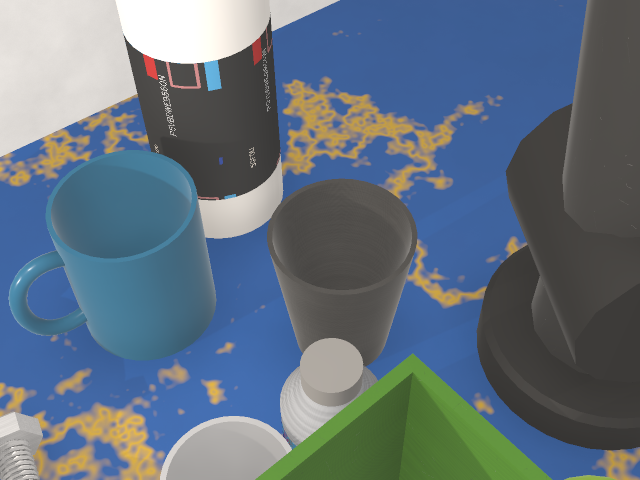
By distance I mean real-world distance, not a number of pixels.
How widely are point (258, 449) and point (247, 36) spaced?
22.7 cm

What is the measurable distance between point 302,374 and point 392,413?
6.5 cm

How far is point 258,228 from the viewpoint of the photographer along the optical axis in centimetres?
61.1

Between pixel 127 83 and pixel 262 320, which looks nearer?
pixel 262 320

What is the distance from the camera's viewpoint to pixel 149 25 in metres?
0.47

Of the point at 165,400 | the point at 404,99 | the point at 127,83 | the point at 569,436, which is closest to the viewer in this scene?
the point at 569,436

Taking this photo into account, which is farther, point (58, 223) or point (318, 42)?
point (318, 42)

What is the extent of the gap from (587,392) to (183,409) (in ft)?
0.77

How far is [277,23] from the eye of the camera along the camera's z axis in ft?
2.99

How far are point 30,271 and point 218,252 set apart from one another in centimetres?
14.8

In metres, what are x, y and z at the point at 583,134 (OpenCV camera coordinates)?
(0.116, -0.047, 0.382)

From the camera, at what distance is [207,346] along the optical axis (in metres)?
0.55

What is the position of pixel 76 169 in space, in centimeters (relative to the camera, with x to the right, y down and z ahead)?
(-14.4, -4.2, 51.1)

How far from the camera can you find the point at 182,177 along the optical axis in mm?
511

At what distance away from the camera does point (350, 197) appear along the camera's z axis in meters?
0.51

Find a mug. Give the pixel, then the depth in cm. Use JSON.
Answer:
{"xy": [121, 223], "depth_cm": 56.2}

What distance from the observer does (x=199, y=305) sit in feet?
1.76

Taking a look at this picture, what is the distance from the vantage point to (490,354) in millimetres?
511
